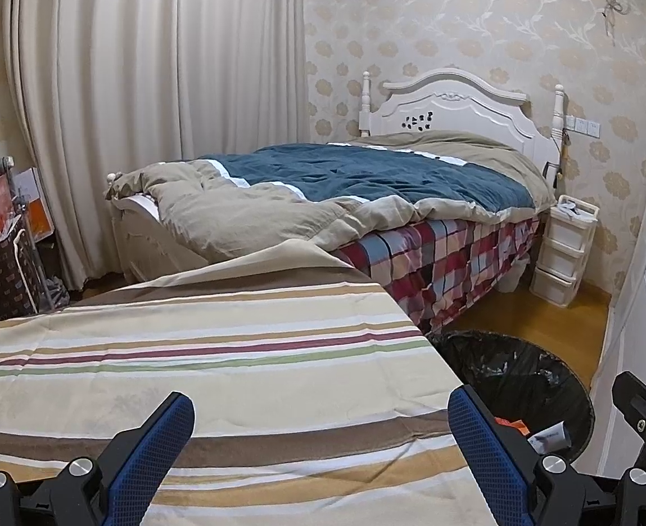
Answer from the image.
- Depth to pixel column 493, row 192, please. Measure in m. Round it. Answer in a sentence.
- Pixel column 493, row 192 sits about 1.1 meters away.
- For this image, is pixel column 166, row 202 less than 2 meters away from the camera?
- Yep
- checking depth order, pixel column 212, row 74 or pixel column 558, row 299 nearer the camera? Answer in a sentence.
- Pixel column 558, row 299 sits closer.
- How far apart, point to point, are pixel column 212, row 74 and pixel column 43, row 368? Measure in m. Round it. Tell me briefly.
- 2.1 meters or so.
- What's the distance between pixel column 416, row 65 and pixel column 493, row 192? Measure in m. Round it. Tell me briefly.
- approx 1.6 meters
